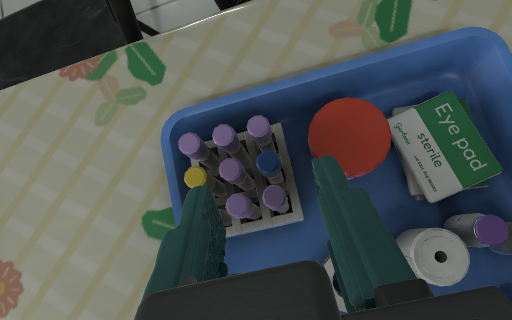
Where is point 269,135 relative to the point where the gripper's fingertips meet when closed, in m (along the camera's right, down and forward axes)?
(0.004, -0.034, 0.076)

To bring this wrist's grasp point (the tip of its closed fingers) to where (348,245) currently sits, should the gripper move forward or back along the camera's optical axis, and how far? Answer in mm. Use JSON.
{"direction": "back", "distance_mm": 59}

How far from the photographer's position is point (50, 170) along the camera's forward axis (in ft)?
1.117

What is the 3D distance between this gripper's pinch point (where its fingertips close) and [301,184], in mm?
148

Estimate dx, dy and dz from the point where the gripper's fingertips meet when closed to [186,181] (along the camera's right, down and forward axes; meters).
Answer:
(-0.050, -0.003, 0.066)

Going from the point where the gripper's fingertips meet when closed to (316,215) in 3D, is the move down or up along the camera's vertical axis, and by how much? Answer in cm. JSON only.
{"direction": "down", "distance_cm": 3.1}

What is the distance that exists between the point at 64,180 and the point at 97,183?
0.035 meters

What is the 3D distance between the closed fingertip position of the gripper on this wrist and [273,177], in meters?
0.089

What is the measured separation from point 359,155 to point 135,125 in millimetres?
219

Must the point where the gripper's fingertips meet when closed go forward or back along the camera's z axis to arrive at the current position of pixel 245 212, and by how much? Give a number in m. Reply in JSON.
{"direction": "forward", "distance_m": 0.058}

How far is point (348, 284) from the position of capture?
0.088 meters

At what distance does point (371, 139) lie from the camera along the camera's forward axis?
0.236 meters

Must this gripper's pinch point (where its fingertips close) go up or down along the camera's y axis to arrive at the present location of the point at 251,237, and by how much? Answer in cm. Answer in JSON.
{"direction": "down", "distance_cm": 5.0}

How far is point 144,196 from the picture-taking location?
32.2cm

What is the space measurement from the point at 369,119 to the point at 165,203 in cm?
19.4

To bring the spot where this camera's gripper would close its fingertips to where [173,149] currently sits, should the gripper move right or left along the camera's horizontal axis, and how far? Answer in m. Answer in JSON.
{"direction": "left", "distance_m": 0.073}

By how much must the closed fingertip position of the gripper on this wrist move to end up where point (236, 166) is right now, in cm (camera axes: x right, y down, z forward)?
(-1.7, -1.3, 6.4)

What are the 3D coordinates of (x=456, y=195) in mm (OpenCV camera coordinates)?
(165, 29, 282)

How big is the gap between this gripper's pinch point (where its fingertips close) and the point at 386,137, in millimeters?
119

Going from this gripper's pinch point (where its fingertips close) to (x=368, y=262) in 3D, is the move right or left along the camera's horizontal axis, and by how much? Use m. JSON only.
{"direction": "right", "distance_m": 0.025}
